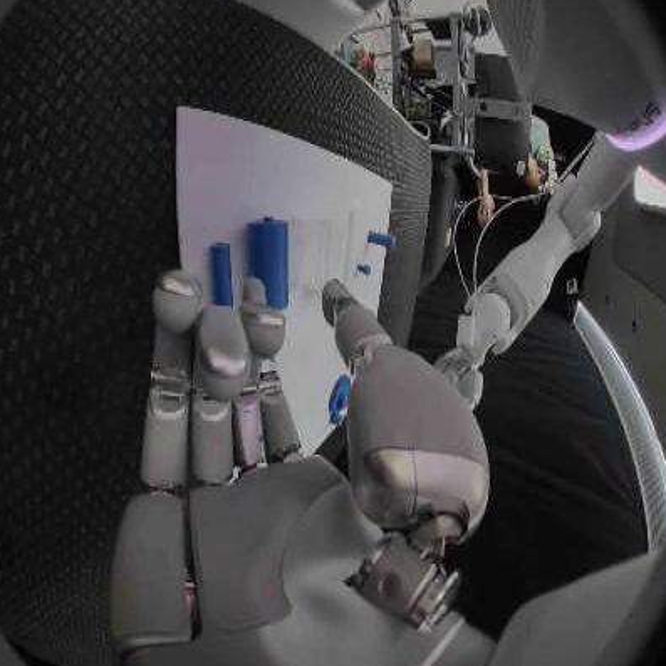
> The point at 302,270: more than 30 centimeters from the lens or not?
no
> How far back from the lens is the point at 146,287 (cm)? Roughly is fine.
about 11 centimeters
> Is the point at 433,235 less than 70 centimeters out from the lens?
no
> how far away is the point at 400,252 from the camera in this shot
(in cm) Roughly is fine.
about 52 centimeters
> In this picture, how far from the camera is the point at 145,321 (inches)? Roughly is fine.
about 5 inches
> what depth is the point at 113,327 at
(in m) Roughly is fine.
about 0.10 meters
